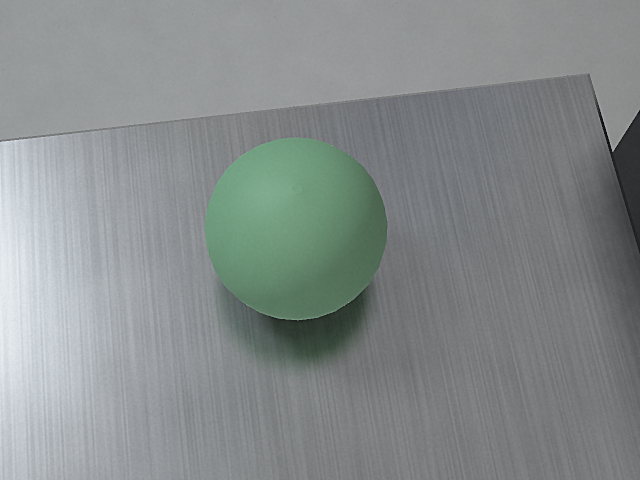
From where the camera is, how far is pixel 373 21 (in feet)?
4.803

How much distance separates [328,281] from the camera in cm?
28.8

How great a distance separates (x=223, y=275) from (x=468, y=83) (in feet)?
3.867

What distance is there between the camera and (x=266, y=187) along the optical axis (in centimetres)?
28.5

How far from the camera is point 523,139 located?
14.06 inches

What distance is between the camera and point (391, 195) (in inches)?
13.65

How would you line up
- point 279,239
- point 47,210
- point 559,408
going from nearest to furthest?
point 279,239 → point 559,408 → point 47,210

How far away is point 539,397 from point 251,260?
0.350 ft

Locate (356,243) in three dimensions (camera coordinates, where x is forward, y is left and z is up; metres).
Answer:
(0.288, -0.011, -0.001)

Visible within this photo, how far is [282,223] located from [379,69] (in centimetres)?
117.9

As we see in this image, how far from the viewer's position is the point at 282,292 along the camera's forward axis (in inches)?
11.37

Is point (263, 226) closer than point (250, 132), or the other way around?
point (263, 226)

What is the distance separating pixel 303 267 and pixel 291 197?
0.020 m

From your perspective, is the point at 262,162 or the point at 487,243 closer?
the point at 262,162

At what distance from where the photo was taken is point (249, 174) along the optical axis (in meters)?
0.290

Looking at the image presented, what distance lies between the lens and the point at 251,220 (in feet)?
0.932

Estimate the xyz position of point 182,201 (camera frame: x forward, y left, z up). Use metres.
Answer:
(0.343, 0.048, 0.013)
